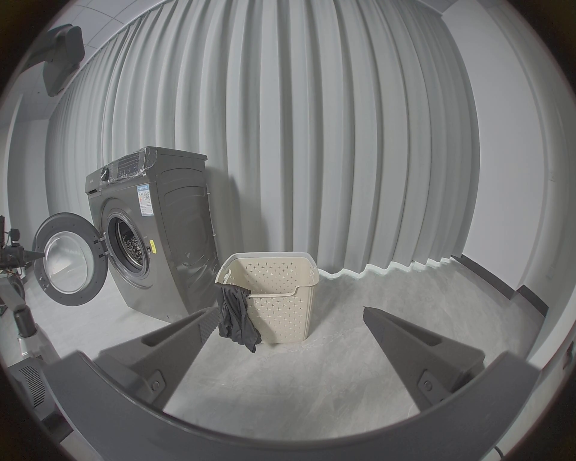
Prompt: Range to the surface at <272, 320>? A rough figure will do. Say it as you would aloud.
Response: Fifty-five centimetres

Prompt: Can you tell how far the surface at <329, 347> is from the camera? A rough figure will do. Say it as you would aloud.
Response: Fifty-nine centimetres

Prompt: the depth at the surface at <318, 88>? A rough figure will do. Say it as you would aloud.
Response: Seventy-four centimetres

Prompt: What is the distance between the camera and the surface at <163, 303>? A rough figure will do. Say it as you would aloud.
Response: Fifty-nine centimetres

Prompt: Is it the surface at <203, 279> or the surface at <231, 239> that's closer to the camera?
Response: The surface at <203, 279>

